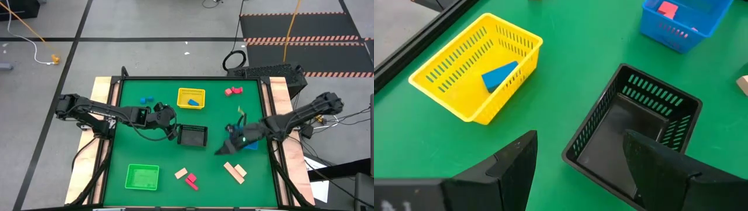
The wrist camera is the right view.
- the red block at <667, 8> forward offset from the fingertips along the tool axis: 30.1 centimeters
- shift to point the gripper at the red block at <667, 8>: Right 18.8 centimeters / up 10.9 centimeters
